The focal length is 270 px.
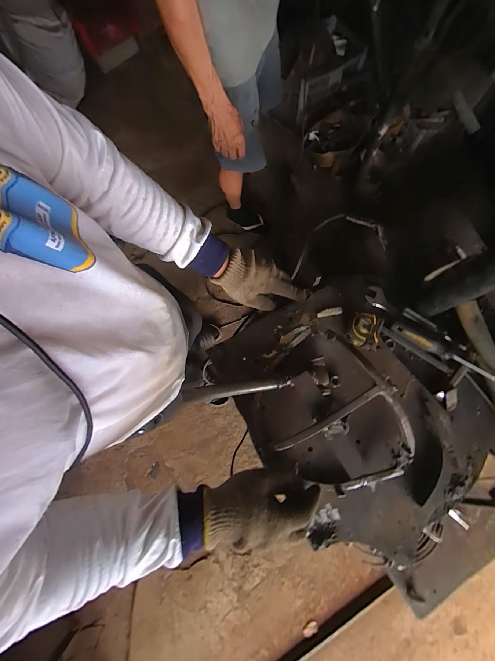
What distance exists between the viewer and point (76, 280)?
23.8cm

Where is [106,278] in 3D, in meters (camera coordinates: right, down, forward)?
(-0.134, -0.052, 0.263)

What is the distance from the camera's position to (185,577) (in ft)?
3.705

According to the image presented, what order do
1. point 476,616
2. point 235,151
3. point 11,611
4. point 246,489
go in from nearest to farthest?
point 11,611, point 246,489, point 235,151, point 476,616

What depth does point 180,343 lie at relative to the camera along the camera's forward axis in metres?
0.428

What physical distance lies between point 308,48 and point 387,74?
0.406 m

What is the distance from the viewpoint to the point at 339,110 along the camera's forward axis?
1.231 meters

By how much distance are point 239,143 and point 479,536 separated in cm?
111.0

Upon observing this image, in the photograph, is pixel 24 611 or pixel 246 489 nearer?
pixel 24 611

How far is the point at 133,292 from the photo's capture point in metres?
0.299

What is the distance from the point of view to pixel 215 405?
49.39 inches

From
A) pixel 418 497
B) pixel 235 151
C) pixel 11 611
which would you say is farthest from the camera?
pixel 235 151

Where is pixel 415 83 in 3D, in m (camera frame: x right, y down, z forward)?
(0.789, -1.157, 1.167)

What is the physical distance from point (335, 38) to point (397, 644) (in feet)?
8.454

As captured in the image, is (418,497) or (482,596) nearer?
(418,497)

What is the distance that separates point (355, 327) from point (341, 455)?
7.97 inches

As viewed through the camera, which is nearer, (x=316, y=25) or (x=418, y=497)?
(x=418, y=497)

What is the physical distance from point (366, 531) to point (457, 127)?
5.874 feet

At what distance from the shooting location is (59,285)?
0.226 meters

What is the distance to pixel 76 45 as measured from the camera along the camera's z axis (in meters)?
1.259

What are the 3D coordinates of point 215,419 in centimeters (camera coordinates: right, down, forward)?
(-13.7, 38.5, 124.6)

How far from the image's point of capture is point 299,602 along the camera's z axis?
1093 mm

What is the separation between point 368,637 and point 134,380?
1409 millimetres
